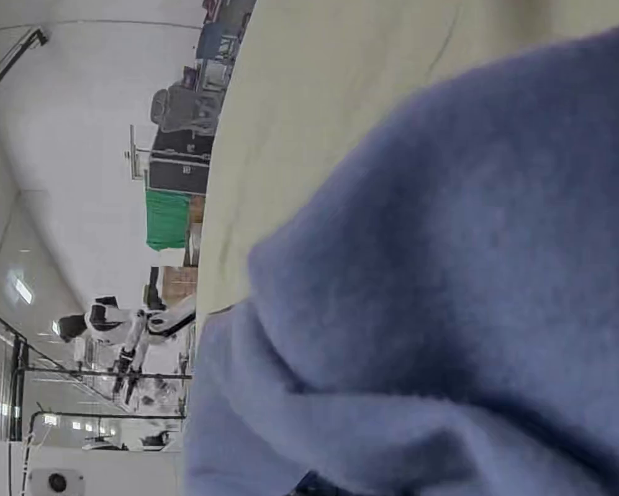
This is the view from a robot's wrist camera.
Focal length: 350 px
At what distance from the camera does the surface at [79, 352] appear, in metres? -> 8.982
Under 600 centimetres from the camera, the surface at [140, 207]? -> No.
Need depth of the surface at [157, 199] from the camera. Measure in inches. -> 328.1
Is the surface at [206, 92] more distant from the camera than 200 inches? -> No.
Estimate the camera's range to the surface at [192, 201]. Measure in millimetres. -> 7848
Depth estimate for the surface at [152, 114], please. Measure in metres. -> 3.518
